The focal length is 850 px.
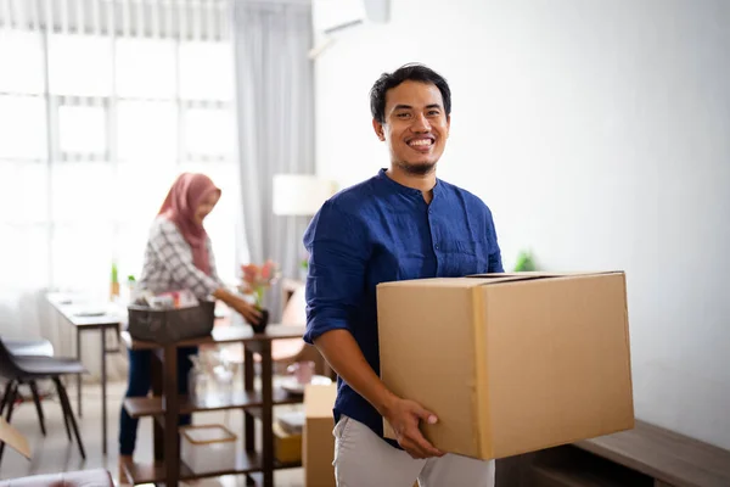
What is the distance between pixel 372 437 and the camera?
5.58 feet

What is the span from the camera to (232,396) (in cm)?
355

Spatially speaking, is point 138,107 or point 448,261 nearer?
point 448,261

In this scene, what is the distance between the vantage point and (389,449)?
1.70 m

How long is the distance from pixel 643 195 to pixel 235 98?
3990 mm

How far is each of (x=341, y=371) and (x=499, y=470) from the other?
1635 millimetres

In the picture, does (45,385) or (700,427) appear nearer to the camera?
(700,427)

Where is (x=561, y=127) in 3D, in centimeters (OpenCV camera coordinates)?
(77, -45, 332)

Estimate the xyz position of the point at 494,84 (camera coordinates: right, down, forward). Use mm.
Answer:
(583, -715, 3834)

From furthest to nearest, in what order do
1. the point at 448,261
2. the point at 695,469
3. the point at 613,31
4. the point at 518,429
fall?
the point at 613,31
the point at 695,469
the point at 448,261
the point at 518,429

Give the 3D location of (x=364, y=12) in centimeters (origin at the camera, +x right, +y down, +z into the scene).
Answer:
(0, -135, 500)

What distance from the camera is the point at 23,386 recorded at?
18.4ft

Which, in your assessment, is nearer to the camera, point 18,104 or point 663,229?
point 663,229

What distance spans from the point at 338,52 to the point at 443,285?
472cm

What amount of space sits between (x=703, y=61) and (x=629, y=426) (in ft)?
4.72

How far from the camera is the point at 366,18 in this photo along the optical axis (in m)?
5.02

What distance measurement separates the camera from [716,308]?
2.59 metres

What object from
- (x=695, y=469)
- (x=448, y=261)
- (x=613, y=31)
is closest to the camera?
(x=448, y=261)

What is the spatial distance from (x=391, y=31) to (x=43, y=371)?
2668 millimetres

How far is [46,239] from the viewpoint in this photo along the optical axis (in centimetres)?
586

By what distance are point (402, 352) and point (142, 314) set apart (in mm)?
1958

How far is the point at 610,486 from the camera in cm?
271

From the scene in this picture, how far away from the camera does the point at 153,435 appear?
3.61 metres
